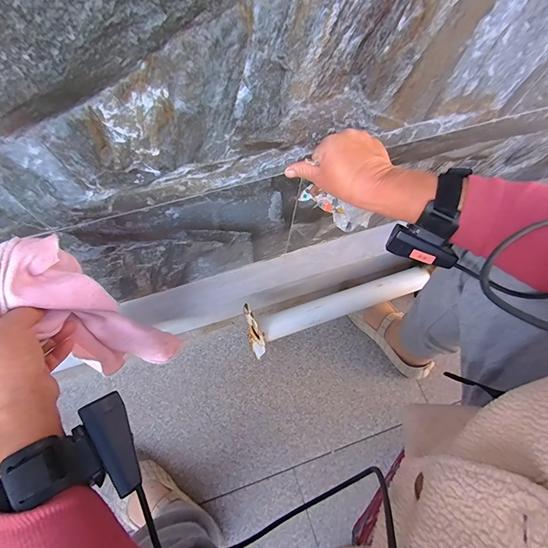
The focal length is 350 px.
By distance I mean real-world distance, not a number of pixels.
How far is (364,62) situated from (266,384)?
598mm

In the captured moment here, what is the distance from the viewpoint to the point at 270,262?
2.226 ft

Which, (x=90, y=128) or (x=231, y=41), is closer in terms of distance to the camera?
(x=231, y=41)

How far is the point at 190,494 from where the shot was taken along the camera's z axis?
646 millimetres

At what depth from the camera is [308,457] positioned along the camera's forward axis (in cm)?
68.5

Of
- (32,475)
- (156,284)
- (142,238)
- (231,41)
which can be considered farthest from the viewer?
(156,284)

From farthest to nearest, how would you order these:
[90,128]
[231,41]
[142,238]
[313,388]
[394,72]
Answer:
[313,388], [142,238], [394,72], [90,128], [231,41]

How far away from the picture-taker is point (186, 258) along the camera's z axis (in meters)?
0.557

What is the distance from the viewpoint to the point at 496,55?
1.191ft

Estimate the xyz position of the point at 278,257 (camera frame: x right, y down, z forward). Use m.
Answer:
(0.008, -0.033, 0.682)

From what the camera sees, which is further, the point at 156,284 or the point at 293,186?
the point at 156,284

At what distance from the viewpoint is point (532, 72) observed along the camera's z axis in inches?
16.31

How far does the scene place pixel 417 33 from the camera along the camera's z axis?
302 mm

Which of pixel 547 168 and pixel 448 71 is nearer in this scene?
pixel 448 71

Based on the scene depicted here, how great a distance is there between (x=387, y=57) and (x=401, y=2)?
0.156 ft

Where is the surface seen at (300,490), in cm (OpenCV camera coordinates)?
(5.0, 41.1, 66.5)

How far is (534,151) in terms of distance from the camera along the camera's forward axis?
0.635 meters

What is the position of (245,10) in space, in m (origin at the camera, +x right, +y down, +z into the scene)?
(-0.020, -0.182, 0.235)

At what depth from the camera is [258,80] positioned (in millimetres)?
292

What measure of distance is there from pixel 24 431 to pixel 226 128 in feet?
0.941

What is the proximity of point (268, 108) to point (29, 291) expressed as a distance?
0.267 m

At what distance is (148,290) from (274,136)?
38.2 centimetres

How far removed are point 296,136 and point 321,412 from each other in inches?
21.96
